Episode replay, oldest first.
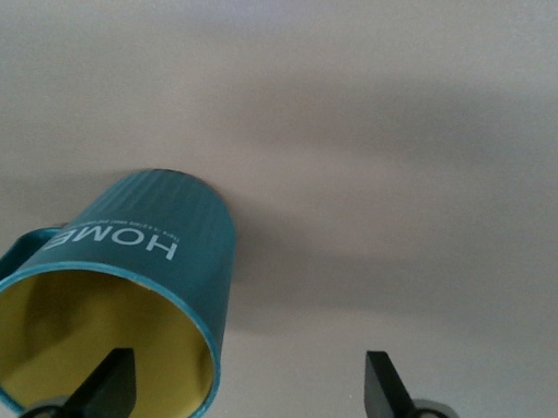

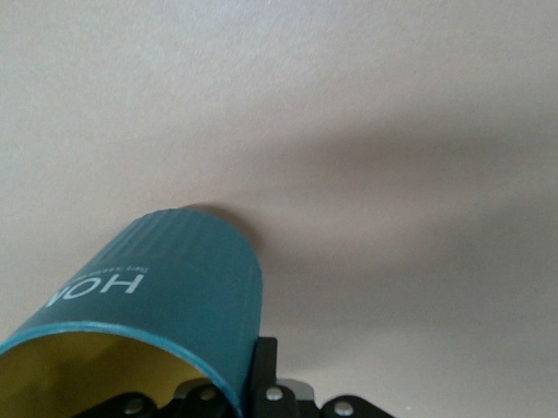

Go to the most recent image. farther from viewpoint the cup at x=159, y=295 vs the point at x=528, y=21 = The point at x=528, y=21
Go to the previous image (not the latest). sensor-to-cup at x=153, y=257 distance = 141 mm
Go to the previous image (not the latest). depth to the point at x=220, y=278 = 171 mm
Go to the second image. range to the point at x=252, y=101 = 193 mm
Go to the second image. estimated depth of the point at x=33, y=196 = 217 mm
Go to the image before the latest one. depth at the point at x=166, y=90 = 195 mm
